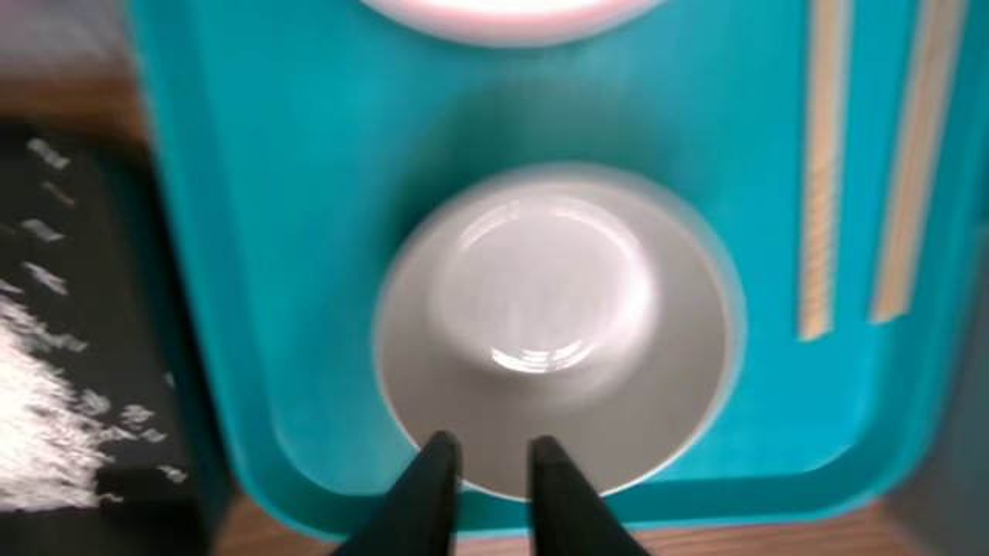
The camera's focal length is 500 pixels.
Aligning the claw with the teal tray @ x=278, y=232 in the tool frame takes 87 mm to the left and 1 mm up.
Checking the grey bowl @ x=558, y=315 against the chopsticks, the one nearer my gripper is the grey bowl.
Relative to my fingers, the black tray @ x=64, y=309 is on my left.
Along the gripper's pointing direction, the teal tray @ x=278, y=232 lies ahead of the fingertips by 118 mm.
